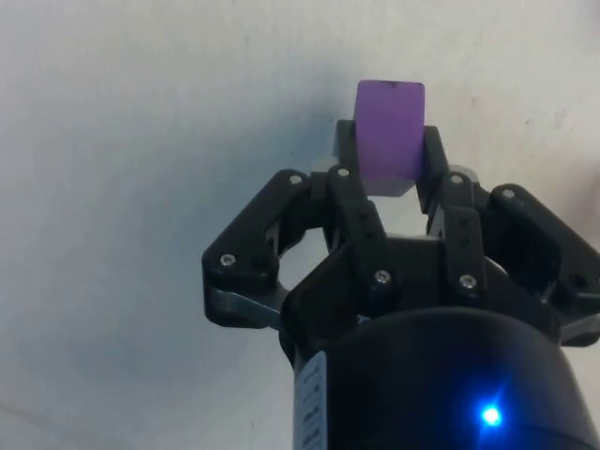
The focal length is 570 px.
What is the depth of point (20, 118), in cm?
32.7
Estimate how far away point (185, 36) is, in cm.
30.0
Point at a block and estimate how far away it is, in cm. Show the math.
Location: (389, 139)
Endpoints: (355, 138), (423, 138)
Size in pixels = 423 - 355 = 68 px
True size ≈ 2.4 cm
Distance from the camera = focal length × true size / size in pixels = 570 × 2.4 / 68 = 20.1 cm
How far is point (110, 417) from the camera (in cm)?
46.6
